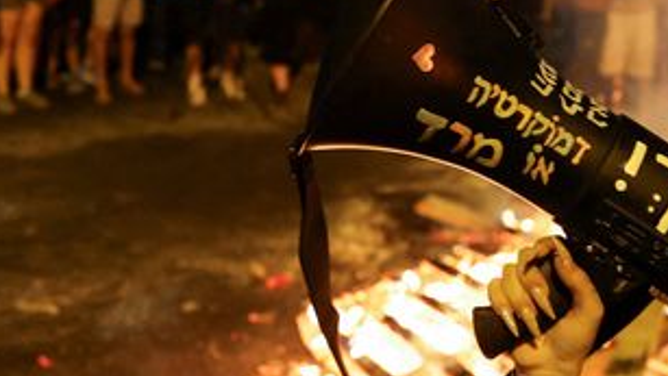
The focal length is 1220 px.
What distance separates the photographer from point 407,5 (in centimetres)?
173

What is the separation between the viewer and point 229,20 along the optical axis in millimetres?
10729

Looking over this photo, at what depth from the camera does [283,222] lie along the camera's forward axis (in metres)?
7.81

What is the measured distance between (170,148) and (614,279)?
7787 mm

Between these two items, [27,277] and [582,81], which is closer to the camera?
[27,277]

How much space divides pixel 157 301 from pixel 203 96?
457 cm

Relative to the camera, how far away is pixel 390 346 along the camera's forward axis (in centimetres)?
523

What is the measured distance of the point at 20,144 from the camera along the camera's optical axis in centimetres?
938

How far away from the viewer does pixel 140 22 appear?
35.8 feet

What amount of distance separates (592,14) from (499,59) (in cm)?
932

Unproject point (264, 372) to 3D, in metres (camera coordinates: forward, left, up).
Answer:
(5.71, 0.31, -0.84)

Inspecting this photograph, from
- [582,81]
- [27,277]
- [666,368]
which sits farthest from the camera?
[582,81]

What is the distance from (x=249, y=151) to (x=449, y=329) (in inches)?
169

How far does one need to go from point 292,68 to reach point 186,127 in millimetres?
1301

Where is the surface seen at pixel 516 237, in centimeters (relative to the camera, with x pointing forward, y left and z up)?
(669, -101, -28)

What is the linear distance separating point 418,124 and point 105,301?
4.99 m

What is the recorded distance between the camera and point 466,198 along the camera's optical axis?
8218mm

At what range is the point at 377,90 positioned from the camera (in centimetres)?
173

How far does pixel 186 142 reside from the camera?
9610 mm

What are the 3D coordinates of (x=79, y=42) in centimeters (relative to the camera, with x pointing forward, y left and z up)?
(1197, 238, 139)

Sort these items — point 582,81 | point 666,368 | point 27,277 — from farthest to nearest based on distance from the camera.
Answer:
point 582,81 → point 27,277 → point 666,368

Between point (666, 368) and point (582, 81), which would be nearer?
point (666, 368)
